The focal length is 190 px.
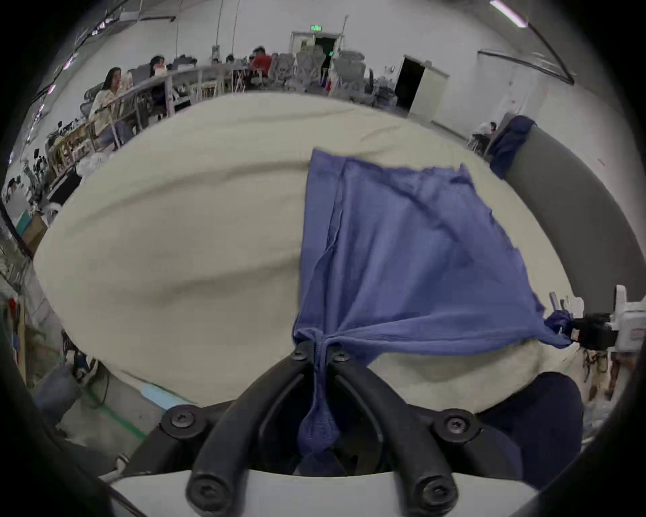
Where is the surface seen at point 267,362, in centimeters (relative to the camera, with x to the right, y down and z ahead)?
(-4.7, 8.7, 14.2)

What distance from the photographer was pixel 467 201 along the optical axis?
1.191ft

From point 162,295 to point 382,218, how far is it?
0.277 meters

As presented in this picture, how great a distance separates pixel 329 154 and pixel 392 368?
368mm

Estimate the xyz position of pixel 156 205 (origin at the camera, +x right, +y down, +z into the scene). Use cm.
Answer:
(-25.7, -8.3, 21.6)

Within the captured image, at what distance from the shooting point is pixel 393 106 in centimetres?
423.7

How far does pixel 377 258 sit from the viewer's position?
21.4 centimetres

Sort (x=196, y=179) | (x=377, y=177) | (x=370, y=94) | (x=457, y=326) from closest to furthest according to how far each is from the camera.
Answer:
(x=457, y=326) → (x=196, y=179) → (x=377, y=177) → (x=370, y=94)

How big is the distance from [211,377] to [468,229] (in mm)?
416

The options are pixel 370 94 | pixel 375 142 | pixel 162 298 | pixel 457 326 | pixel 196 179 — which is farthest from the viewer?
pixel 370 94

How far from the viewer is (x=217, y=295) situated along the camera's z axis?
16.5 cm

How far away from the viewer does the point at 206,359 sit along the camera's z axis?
0.130 meters

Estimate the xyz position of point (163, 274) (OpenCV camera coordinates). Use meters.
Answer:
(-0.176, 0.016, 0.163)

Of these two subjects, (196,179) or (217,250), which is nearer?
(217,250)

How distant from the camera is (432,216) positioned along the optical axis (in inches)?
11.02

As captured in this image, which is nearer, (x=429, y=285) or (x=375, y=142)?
(x=429, y=285)

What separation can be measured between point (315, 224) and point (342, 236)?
3.8cm

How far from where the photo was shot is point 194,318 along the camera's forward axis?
14.8cm

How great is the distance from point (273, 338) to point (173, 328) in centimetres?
10.0

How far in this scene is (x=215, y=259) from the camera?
0.187m

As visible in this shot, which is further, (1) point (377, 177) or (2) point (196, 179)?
(1) point (377, 177)

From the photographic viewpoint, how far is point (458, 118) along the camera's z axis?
15.261 ft

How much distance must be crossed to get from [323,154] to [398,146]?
321mm
